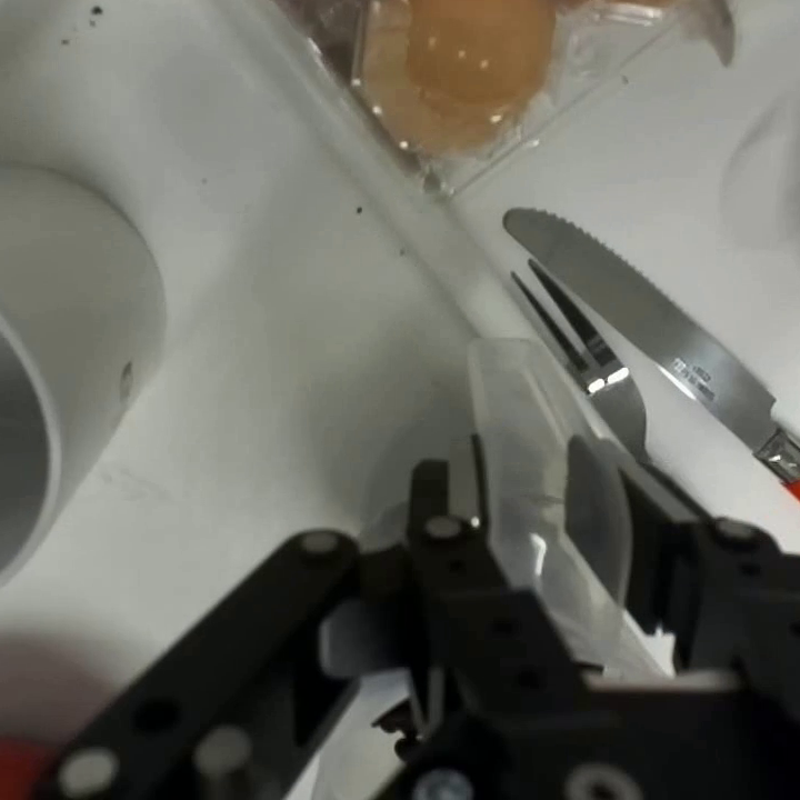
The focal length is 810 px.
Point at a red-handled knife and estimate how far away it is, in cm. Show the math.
Pixel: (706, 373)
Edges: (700, 403), (738, 360)
Size in pixels = sqrt((738 - 700)^2 + (403 - 360)^2) = 57 px
Actual size: about 1.7 cm
Depth = focal length * actual size / size in pixels = 810 * 1.7 / 57 = 24.2 cm
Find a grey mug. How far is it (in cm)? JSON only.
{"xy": [49, 299], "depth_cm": 16.2}
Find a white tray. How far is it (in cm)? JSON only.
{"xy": [245, 333], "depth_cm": 24.4}
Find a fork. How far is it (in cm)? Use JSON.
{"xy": [617, 402], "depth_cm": 24.9}
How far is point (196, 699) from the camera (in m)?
0.090
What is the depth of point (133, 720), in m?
0.087
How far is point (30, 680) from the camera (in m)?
0.287
